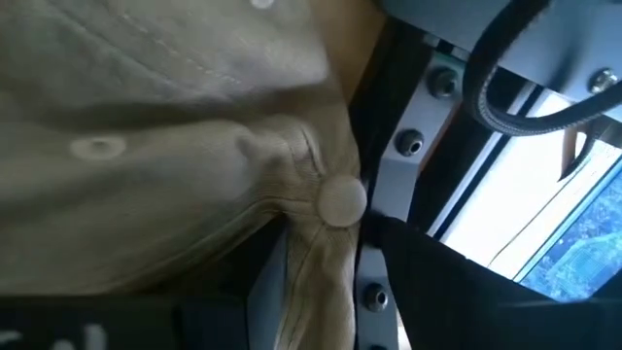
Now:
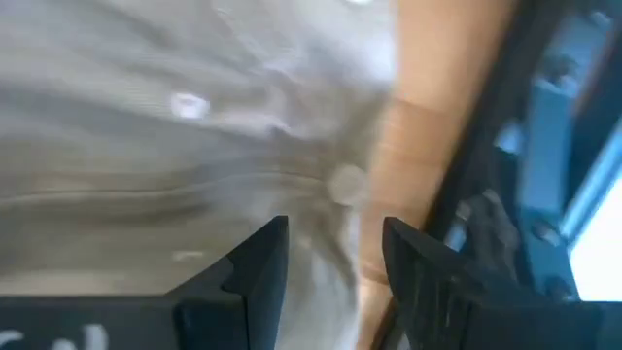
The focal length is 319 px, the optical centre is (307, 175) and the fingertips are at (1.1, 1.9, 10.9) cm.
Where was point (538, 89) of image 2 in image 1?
[387, 160]
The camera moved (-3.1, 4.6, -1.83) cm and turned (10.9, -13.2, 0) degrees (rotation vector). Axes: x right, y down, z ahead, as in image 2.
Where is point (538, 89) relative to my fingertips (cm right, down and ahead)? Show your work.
In image 1: (387, 160)
Lens distortion: small
Corrected for the turn = (387, 160) rotated by (-10.9, 13.2, 0) degrees = (473, 223)
Disparity in y = 223 - 89 = 134 px
Pixels from centre = 223 - 175 = 48 px
Depth = (focal length · move down - pixels from centre · move ahead) / disparity = (319 · 4.6 - 48 · (-1.83)) / 134 = (1467.4 - (-87.84)) / 134 = 1555.24 / 134 = 11.6 cm
Right of the camera = (x - centre x) · depth / focal length = (538 - 307) · 11.6 / 319 = 8.4 cm
Down from the camera = (y - centre y) · depth / focal length = (89 - 175) · 11.6 / 319 = -3.1 cm
From the fingertips = (right, down, depth) - fingertips = (8.4, -3.1, 11.6) - (1.1, 1.9, 10.9) = (7.3, -5.0, 0.7) cm
Would the fingertips close on that exact spot? no
